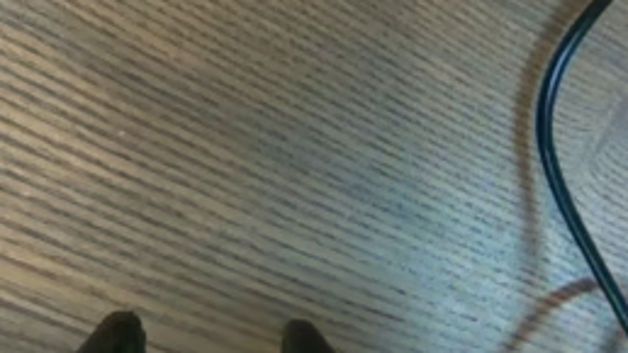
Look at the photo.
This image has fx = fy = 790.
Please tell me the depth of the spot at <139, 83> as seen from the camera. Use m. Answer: It's about 0.148 metres away.
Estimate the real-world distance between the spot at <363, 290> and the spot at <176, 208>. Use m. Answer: Roughly 0.049 metres.
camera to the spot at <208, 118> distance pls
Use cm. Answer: About 15.6 centimetres.
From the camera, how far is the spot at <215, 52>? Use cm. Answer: Estimated at 15.2 centimetres.
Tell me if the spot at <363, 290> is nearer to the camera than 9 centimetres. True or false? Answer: False
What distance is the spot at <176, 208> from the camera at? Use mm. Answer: It's about 159 millimetres away.
